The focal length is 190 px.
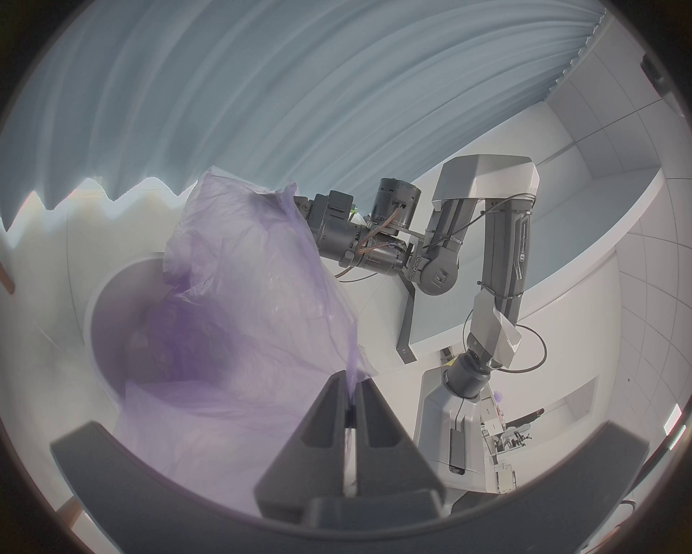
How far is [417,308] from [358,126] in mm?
1392

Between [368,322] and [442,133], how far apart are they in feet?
4.551

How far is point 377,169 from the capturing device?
1.121m

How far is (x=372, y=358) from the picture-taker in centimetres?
95.3

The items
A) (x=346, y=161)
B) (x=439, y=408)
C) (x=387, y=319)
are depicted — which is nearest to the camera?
(x=439, y=408)

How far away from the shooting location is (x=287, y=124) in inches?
18.58

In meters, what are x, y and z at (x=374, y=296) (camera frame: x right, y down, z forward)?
(0.202, 0.130, 1.288)

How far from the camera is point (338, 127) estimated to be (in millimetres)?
605

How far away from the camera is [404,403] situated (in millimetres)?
967

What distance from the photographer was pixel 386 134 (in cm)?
80.9

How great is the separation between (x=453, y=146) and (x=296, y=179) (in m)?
1.466

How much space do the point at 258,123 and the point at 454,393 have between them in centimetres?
87.0

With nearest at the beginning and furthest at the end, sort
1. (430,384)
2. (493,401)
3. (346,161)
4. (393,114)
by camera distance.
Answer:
(430,384)
(393,114)
(346,161)
(493,401)

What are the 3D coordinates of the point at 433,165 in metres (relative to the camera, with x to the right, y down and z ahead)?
(0.843, -1.088, 1.531)

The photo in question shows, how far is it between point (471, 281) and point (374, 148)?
1215 mm

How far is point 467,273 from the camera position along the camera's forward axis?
1514 millimetres

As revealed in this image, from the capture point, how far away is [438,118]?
812 mm

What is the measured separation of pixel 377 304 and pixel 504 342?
40.80 inches

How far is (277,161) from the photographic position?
640 mm

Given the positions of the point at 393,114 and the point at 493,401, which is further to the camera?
the point at 493,401

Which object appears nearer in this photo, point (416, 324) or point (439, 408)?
point (439, 408)

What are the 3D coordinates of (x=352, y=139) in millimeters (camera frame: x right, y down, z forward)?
(31, -645, 749)

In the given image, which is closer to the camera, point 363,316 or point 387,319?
point 363,316
